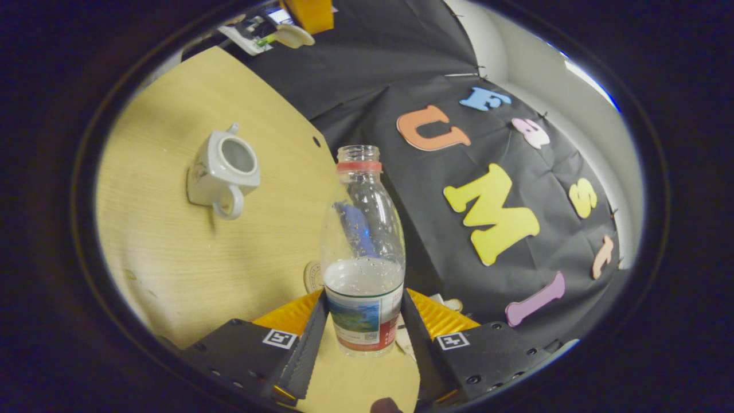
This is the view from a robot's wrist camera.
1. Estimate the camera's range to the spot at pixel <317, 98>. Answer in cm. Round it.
82 centimetres
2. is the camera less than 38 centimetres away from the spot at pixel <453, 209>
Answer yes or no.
No
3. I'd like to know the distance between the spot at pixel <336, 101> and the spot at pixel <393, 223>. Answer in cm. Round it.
108 centimetres
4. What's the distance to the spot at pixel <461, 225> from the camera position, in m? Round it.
0.58 metres
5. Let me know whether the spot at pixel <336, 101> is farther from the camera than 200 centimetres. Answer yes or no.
No
